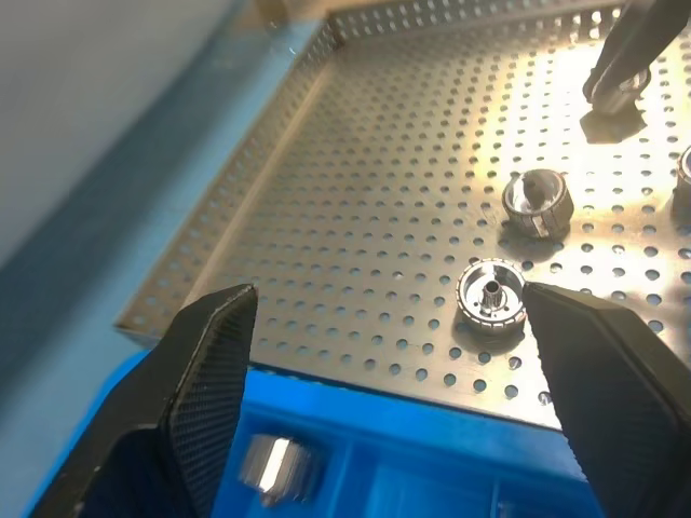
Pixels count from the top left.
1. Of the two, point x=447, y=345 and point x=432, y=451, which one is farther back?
Looks like point x=447, y=345.
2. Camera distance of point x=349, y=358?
It's roughly 25 cm from the lens.
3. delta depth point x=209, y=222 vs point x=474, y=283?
Point x=209, y=222 sits 11 cm further back.
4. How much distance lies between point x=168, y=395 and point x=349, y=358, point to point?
I'd say 19 cm.
